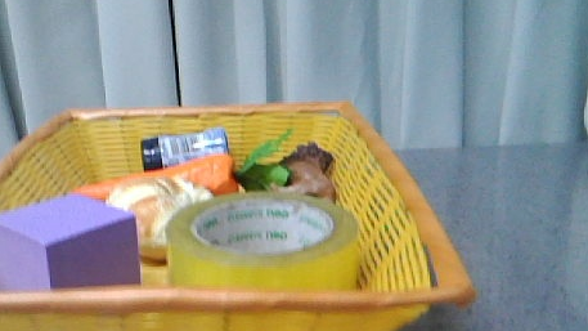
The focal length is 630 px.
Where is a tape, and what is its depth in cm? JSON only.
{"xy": [261, 238], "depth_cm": 40.8}
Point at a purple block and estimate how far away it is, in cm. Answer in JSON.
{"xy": [67, 241], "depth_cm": 33.3}
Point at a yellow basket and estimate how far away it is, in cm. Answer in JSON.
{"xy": [89, 144], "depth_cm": 61.6}
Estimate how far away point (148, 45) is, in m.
0.729
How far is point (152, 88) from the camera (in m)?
0.748
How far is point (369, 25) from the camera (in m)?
0.722
